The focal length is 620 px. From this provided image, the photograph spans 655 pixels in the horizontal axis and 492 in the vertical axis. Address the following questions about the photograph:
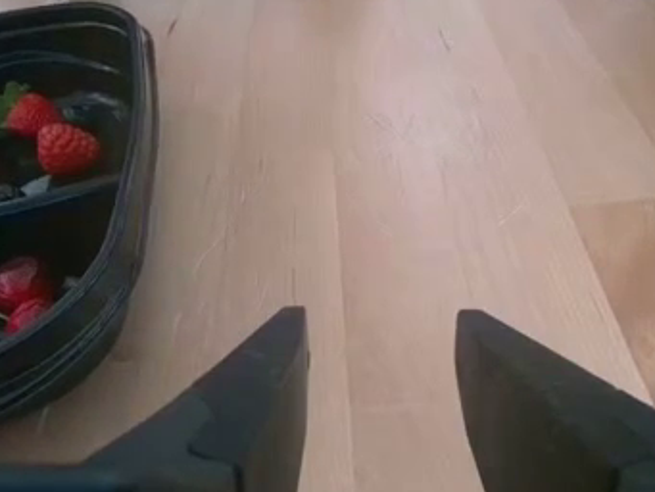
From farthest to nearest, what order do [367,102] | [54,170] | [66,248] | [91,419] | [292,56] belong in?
[292,56] > [367,102] > [54,170] > [66,248] > [91,419]

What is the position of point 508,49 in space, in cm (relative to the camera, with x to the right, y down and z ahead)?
(9.8, -10.6, 33.5)

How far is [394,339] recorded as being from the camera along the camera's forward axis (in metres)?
0.216

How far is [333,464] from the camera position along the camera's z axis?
0.613ft

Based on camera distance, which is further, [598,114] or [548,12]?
[548,12]

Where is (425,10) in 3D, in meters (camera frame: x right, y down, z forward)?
(0.059, -0.142, 0.374)

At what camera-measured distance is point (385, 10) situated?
380 millimetres

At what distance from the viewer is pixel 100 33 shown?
309 millimetres

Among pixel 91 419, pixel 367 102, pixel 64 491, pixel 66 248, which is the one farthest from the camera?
pixel 367 102

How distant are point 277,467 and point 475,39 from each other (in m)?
0.317

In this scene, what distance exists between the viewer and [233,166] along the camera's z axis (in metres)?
0.292

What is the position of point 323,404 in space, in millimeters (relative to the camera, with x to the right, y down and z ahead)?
(-1, 51, 201)

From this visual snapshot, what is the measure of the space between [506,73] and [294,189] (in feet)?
0.429

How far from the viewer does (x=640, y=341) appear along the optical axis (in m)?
0.203

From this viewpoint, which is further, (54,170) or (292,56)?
(292,56)

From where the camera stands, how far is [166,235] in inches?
10.37

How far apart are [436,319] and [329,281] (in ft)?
0.143

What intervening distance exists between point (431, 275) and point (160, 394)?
105 mm

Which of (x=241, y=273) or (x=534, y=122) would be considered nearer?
(x=241, y=273)

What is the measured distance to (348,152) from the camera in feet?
0.948

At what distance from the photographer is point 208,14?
0.402 meters

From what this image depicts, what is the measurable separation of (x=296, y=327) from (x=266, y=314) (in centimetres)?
13.5

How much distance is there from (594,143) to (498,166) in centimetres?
4.5
